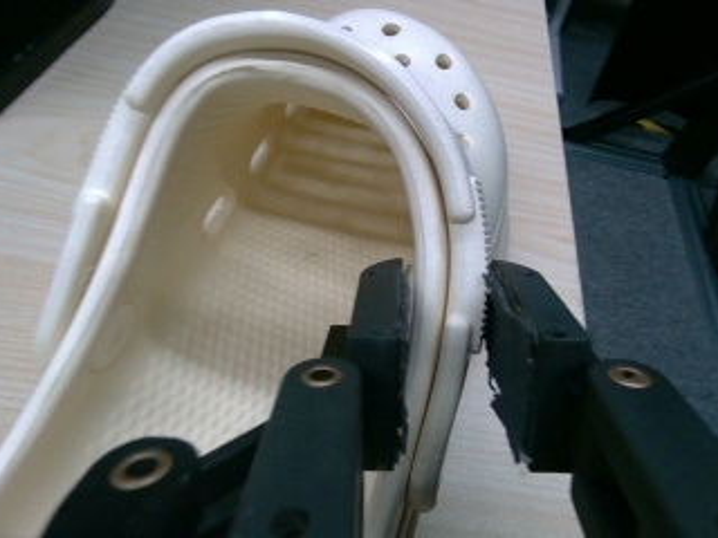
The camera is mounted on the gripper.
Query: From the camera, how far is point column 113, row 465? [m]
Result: 0.059 metres
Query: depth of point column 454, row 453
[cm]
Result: 15.8 centimetres
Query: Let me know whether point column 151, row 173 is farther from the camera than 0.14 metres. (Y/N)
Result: N
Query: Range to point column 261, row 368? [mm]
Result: 169 millimetres
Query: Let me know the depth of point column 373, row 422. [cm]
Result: 7.7 centimetres
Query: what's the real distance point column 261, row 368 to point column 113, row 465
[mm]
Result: 110 millimetres
